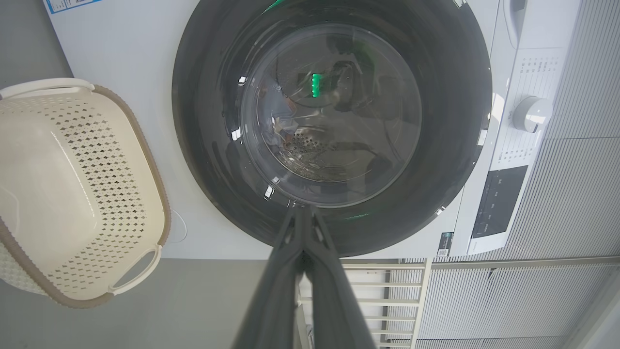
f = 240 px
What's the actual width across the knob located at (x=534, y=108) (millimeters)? 52 millimeters
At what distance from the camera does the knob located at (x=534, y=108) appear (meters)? 0.370 meters
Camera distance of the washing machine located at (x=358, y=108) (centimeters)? 39.7 centimeters
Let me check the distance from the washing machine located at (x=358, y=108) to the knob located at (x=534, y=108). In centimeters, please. 28.6 centimeters
